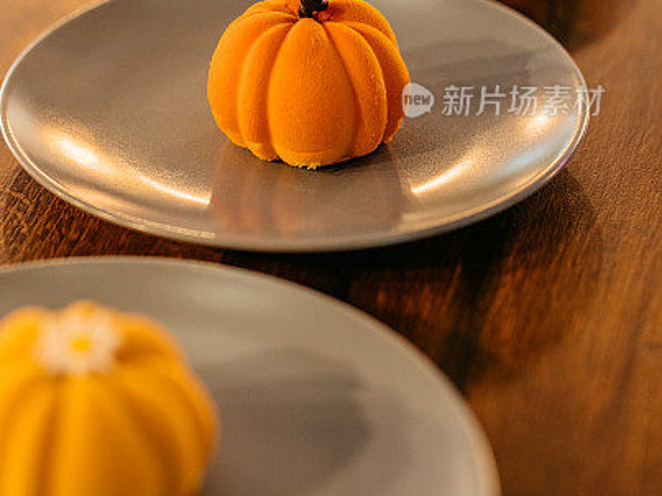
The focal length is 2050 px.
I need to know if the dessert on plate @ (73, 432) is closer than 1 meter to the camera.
Yes
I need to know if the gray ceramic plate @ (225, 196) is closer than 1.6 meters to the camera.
Yes
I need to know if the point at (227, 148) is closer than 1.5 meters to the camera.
Yes
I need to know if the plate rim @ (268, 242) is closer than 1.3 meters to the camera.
Yes
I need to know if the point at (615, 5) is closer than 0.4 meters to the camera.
No
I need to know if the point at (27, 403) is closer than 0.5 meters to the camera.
No
